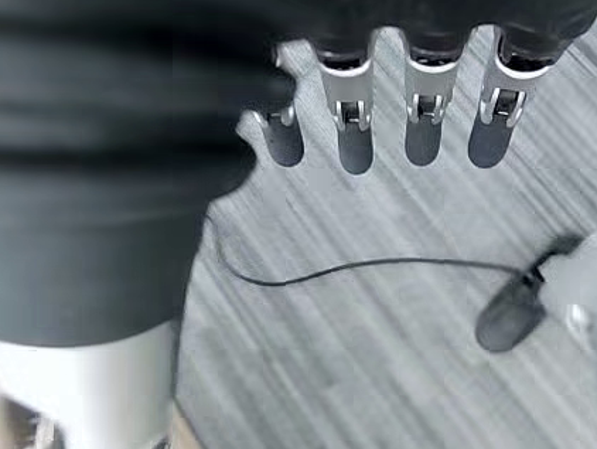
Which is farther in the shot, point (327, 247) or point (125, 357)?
point (327, 247)

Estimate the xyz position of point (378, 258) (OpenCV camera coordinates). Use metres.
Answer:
(0.125, 0.054, 0.683)

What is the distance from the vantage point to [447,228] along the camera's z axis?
65.1 cm

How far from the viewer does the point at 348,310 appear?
69.1 centimetres

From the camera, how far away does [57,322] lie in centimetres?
5.7

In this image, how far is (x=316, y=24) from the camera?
0.07 m

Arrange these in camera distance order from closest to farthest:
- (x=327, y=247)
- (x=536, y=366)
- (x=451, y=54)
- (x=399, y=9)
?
(x=399, y=9), (x=451, y=54), (x=536, y=366), (x=327, y=247)

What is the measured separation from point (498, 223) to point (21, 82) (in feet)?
2.17

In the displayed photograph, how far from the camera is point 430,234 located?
0.66 meters

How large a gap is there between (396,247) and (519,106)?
0.54 metres

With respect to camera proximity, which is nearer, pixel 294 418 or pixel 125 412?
pixel 125 412

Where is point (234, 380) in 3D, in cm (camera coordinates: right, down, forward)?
(-11.1, 27.1, 76.4)

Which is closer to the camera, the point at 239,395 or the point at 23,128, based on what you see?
the point at 23,128

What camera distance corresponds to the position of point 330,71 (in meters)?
0.14

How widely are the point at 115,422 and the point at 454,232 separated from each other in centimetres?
63.6

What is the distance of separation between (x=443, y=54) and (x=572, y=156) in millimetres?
569

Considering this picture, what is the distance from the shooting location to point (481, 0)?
0.07 metres

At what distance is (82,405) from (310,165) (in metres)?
0.68

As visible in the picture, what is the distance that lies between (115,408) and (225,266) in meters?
0.72

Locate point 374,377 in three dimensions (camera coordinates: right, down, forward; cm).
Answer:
(11.8, 23.9, 67.0)

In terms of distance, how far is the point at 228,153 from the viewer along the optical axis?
6.3 centimetres

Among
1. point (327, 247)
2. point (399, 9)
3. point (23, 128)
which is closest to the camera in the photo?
point (23, 128)

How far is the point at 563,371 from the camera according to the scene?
1.895 feet
